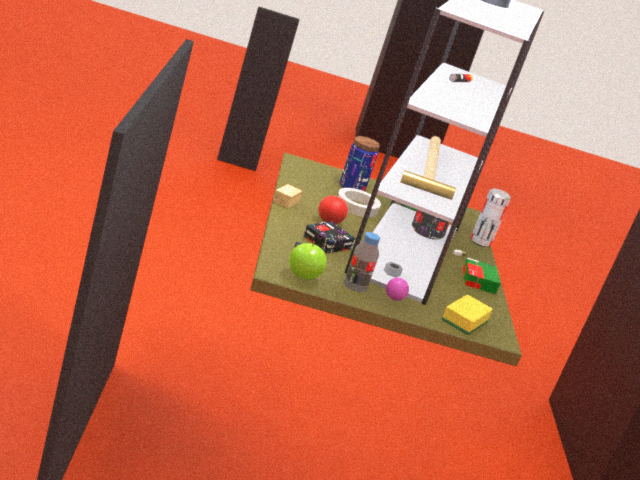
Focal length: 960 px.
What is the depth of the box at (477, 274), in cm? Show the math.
Physical size ~ 8.1 cm
Endpoints: (463, 270), (499, 281)
Apparent size = sqrt((499 - 463)**2 + (281 - 270)**2) = 38 px
Depth = focal length * physical size / apparent size = 960 * 8.1 / 38 = 204.6 cm
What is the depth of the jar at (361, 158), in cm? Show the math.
Physical size ~ 12.6 cm
Endpoints: (352, 187), (368, 138)
Apparent size = sqrt((368 - 352)**2 + (187 - 138)**2) = 52 px
Depth = focal length * physical size / apparent size = 960 * 12.6 / 52 = 232.6 cm
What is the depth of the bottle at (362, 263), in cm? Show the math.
Physical size ~ 12.2 cm
Endpoints: (353, 290), (374, 233)
Apparent size = sqrt((374 - 353)**2 + (290 - 233)**2) = 61 px
Depth = focal length * physical size / apparent size = 960 * 12.2 / 61 = 192.0 cm
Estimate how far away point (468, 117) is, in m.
1.832
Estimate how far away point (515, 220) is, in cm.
488.9
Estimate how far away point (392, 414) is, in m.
2.965
